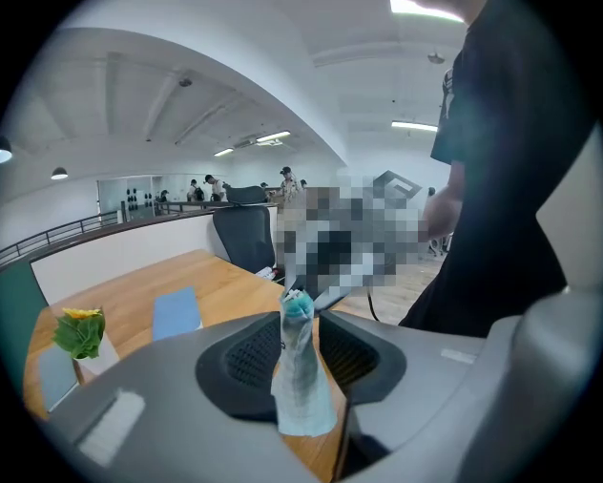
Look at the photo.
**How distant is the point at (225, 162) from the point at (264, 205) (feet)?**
Just about 18.2 ft.

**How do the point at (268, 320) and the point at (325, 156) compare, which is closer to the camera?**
Should be the point at (268, 320).

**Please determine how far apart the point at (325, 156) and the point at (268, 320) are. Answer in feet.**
My estimate is 15.9 ft.

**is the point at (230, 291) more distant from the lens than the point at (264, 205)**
no

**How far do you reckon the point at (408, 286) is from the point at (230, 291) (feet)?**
Estimated: 7.8 ft.

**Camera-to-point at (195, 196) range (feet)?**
Depth: 11.2 ft.

